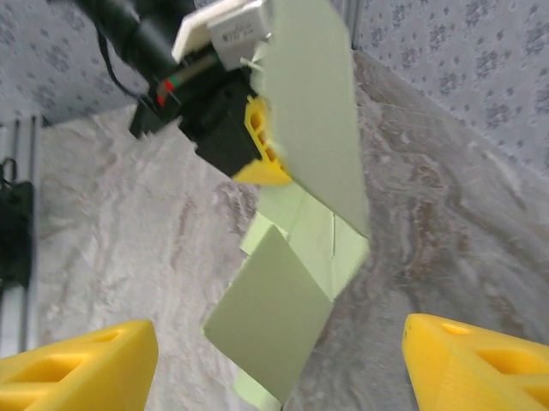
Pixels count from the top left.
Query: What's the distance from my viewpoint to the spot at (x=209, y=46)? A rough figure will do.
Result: around 19 cm
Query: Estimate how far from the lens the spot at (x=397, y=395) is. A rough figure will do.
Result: around 33 cm
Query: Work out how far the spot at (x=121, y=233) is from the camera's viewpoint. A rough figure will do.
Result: around 48 cm
